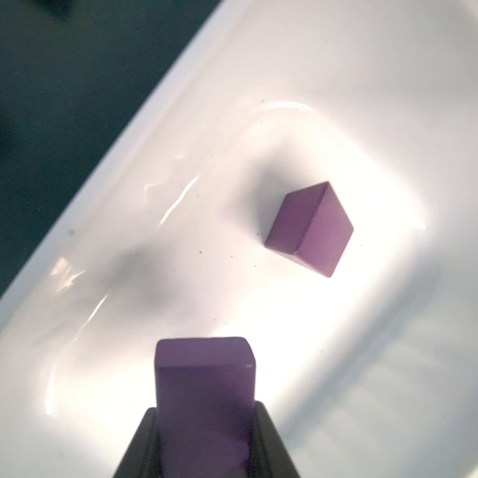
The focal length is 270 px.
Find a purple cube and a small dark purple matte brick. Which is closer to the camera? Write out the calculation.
Purple cube: at (204, 369), depth ≈ 7.4 cm
Small dark purple matte brick: at (313, 228), depth ≈ 11.8 cm
Depths: 7.4 < 11.8
Closer: purple cube
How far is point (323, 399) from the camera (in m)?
0.15
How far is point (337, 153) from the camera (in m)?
0.13
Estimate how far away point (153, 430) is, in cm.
7.9
